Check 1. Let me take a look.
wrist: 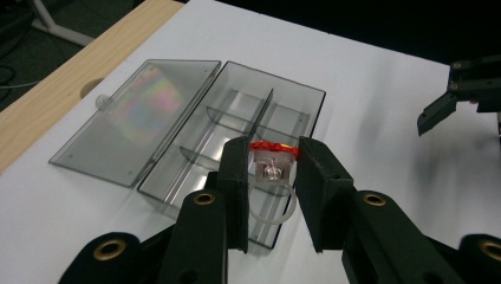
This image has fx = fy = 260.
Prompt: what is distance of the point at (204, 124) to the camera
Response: About 29.7 centimetres

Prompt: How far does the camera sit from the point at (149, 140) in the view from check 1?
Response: About 26.3 centimetres

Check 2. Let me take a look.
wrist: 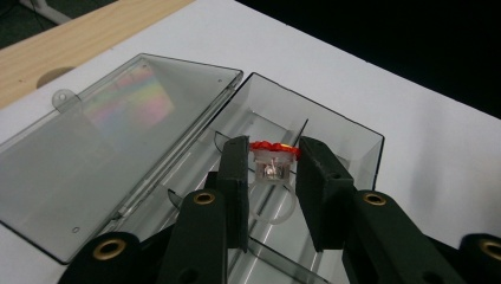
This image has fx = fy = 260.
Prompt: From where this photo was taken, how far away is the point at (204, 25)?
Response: About 33.1 centimetres

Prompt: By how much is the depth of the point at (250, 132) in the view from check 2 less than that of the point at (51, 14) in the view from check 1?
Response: 135.5 centimetres

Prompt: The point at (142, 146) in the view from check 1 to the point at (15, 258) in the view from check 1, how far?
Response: About 14.1 centimetres

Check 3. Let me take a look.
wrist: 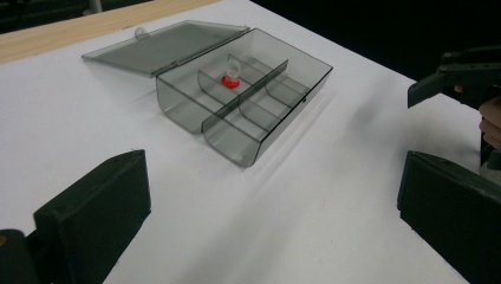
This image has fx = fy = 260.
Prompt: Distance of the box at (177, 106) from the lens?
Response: About 25.1 centimetres

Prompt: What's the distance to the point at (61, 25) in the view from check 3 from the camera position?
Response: About 38.3 centimetres

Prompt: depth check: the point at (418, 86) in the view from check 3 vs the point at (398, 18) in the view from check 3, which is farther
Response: The point at (398, 18) in the view from check 3

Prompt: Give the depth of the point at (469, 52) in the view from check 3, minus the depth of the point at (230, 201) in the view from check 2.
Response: 17.4 centimetres

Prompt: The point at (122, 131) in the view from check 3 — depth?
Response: About 25.0 centimetres

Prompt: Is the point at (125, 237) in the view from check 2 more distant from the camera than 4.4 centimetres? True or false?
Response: True

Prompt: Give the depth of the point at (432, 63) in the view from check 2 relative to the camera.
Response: About 35.2 centimetres

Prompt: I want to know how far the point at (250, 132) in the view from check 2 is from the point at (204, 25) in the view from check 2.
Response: About 18.0 centimetres

